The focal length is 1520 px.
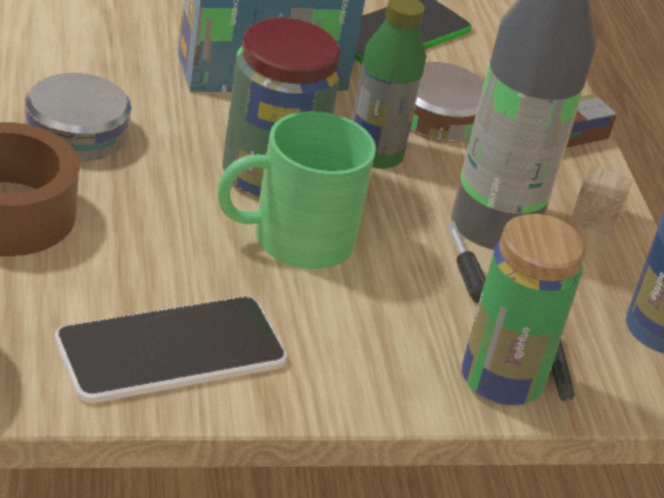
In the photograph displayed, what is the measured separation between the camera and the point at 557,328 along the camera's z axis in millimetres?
1050

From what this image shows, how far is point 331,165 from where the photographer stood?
1.210 meters

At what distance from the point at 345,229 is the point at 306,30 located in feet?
0.543

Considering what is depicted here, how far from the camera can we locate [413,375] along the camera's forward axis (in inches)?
43.47

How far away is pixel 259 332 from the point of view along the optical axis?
1102 mm

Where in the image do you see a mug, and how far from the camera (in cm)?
(303, 198), 113.8 cm

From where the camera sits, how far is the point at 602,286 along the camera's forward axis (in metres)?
1.220

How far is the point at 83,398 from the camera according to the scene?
1.031 meters

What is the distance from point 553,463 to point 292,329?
0.701 ft

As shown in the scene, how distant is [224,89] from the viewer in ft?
4.430

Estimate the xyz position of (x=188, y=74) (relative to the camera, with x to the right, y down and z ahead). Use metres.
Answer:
(-0.126, -0.154, 1.343)

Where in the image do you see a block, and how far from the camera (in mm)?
(601, 200), 1258 mm

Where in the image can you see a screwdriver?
[468, 266]

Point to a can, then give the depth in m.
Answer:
(446, 102), 1.332 m

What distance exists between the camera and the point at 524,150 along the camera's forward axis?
117.2 centimetres

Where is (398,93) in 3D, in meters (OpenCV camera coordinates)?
(0.055, -0.128, 1.251)
